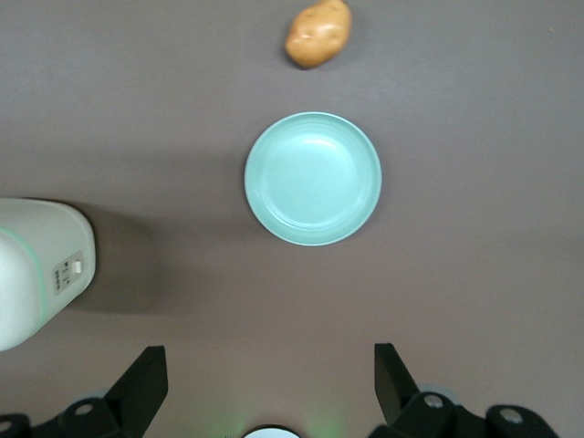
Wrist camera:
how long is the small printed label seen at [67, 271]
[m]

approx. 0.057 m

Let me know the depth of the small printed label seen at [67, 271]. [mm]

approx. 488 mm

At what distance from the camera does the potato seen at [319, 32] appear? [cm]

approx. 44.3 cm

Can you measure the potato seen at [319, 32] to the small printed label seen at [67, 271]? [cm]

approx. 46.9 cm

